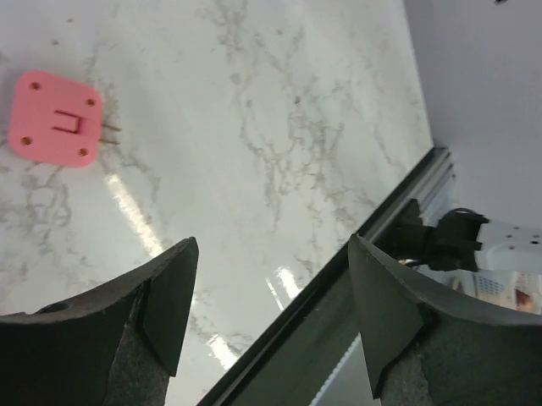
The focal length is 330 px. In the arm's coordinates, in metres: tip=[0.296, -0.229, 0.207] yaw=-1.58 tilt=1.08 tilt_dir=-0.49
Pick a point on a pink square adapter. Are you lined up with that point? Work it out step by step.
Pink square adapter: at (55, 126)
Where the gripper would land if lowered vertically: (132, 228)
Error right in the picture ≈ -0.062 m
Error up in the picture ≈ 0.079 m
Picture right, in the arm's axes = (cos(yaw), sin(yaw)) = (cos(-1.58), sin(-1.58)) = (-0.009, -1.000)
Picture up, in the arm's axes = (-sin(yaw), cos(yaw)) = (1.000, -0.009)
Move = error right × picture right + error up × picture up = -0.062 × (-0.009, -1.000) + 0.079 × (1.000, -0.009) = (0.080, 0.061) m
Target = tip + move = (0.296, -0.229) + (0.080, 0.061) = (0.376, -0.168) m
Length of the move = √(0.080² + 0.061²) = 0.101 m
Lined up (within 0.02 m)? 0.101 ≥ 0.02, so no
